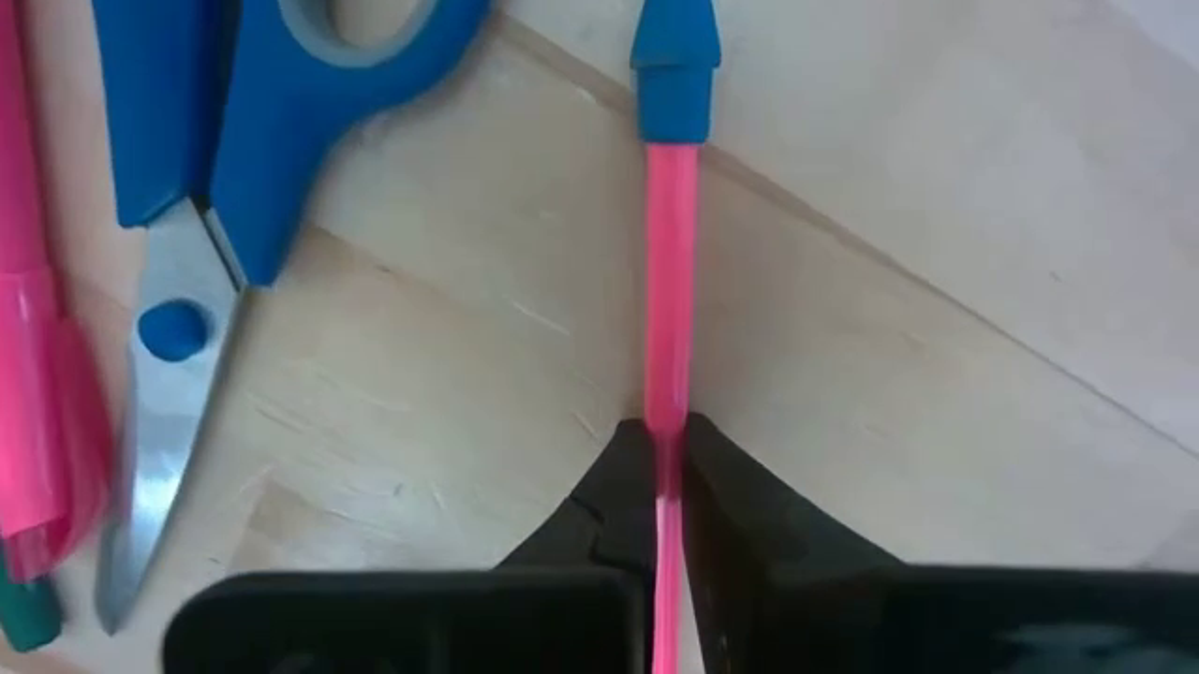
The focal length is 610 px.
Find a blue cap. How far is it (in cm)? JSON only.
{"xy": [677, 45], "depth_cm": 8.0}
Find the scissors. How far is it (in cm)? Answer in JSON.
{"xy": [238, 85], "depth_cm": 7.8}
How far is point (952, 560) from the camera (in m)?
0.110
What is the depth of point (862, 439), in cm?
10.1
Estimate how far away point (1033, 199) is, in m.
0.086
